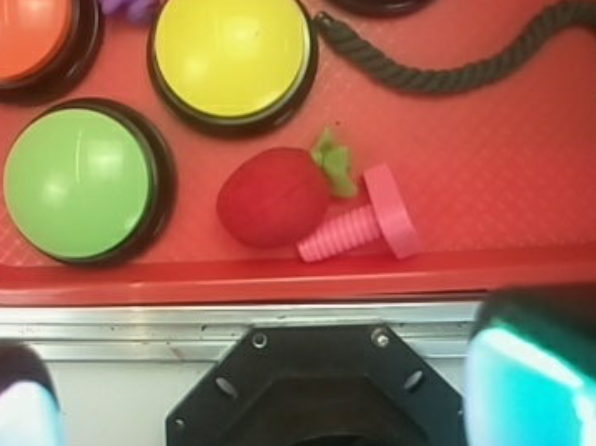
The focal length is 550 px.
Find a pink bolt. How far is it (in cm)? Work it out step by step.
Location: (385, 220)
Edge pixels: (298, 250), (404, 206)
Span in pixels = sqrt((404 - 298)^2 + (250 - 206)^2) = 115 px
True span: about 5.6 cm
Depth = focal length * true span / span in pixels = 550 * 5.6 / 115 = 26.8 cm
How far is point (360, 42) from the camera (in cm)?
28.8
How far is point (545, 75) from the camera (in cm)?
29.6
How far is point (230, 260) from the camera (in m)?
0.287
